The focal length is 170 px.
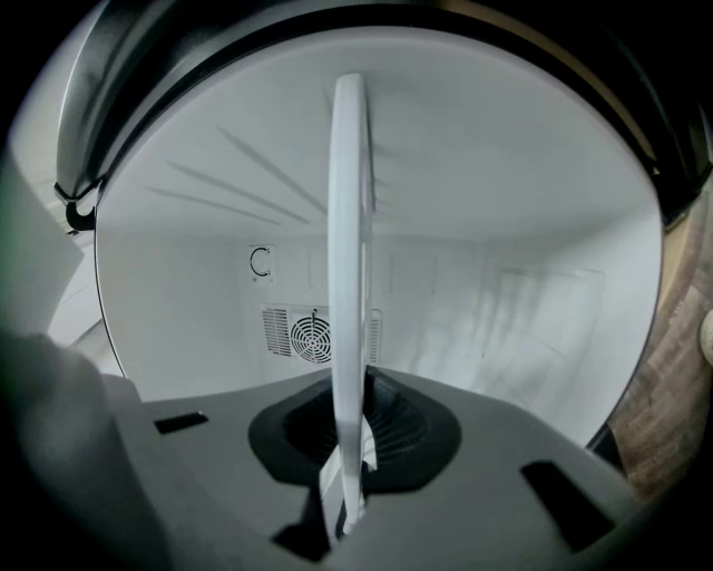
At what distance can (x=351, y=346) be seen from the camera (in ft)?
0.211

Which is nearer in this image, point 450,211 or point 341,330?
point 341,330

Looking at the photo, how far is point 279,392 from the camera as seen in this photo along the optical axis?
0.066 m

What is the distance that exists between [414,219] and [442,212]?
0.086 ft

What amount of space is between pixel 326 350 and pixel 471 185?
0.777ft

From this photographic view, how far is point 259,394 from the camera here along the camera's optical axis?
0.202 feet

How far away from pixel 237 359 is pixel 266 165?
29.7 centimetres

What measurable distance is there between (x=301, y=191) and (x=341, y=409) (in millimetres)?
143

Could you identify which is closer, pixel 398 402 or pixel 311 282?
pixel 398 402

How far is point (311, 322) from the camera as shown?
21.8cm

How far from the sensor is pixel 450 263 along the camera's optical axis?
0.189 meters

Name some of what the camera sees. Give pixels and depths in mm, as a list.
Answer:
- shelf (347,245): 59 mm
- fan vent (309,334): 221 mm

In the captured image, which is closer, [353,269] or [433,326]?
[353,269]

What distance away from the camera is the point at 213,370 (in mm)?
198

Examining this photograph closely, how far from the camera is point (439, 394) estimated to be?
0.066 metres

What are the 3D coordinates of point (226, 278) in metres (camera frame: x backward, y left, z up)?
(-0.227, 0.212, 0.013)

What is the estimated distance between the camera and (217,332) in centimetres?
21.4

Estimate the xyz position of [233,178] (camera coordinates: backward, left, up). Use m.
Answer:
(-0.093, 0.092, 0.078)
